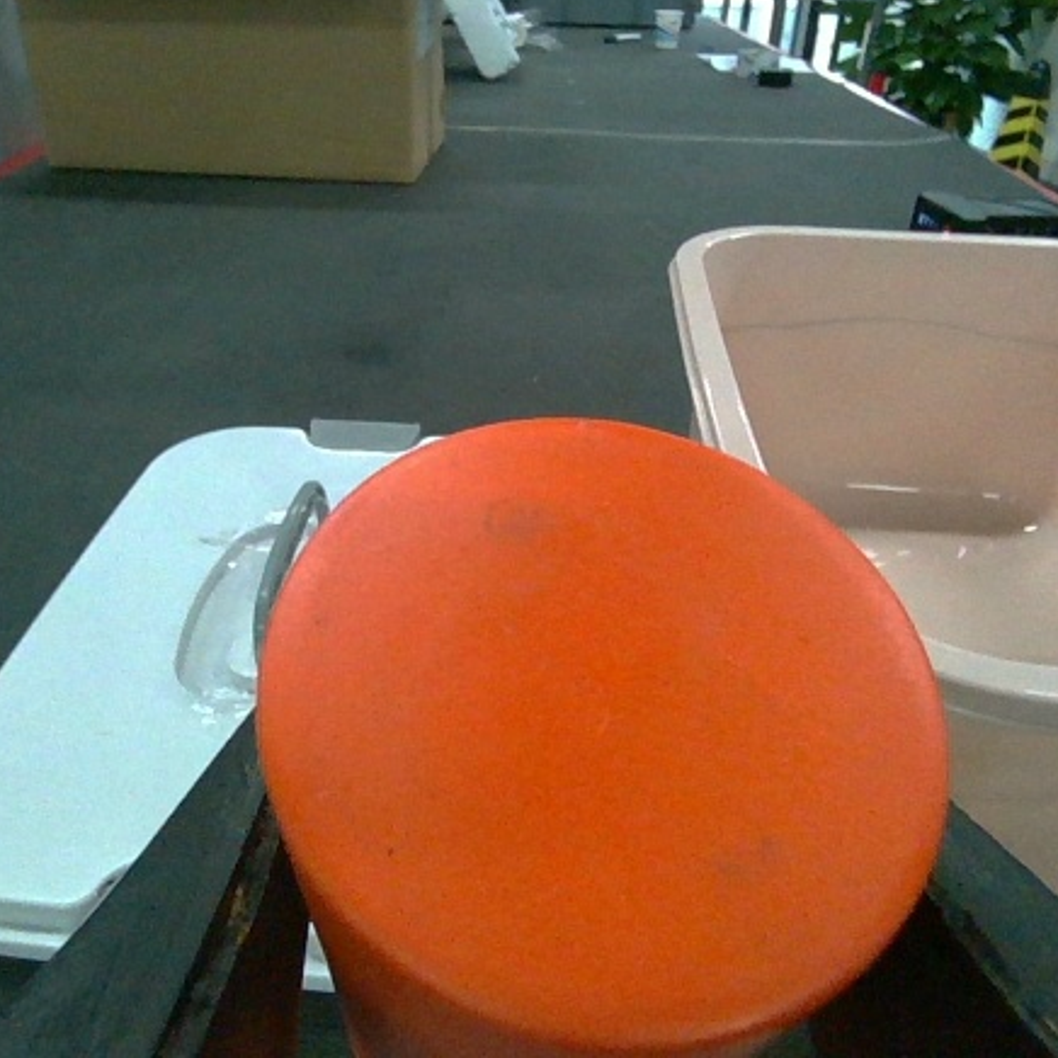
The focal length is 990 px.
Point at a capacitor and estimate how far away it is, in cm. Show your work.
Position in the image: (603, 731)
Opposite edges: (260, 737), (947, 737)
Size in the image = 947 − 260 = 687 px
Actual size ≈ 4.5 cm
Depth = focal length × actual size ÷ size in the image = 990 × 4.5 ÷ 687 = 6.5 cm
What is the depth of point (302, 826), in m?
0.061
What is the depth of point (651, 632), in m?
0.064
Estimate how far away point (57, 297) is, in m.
0.837
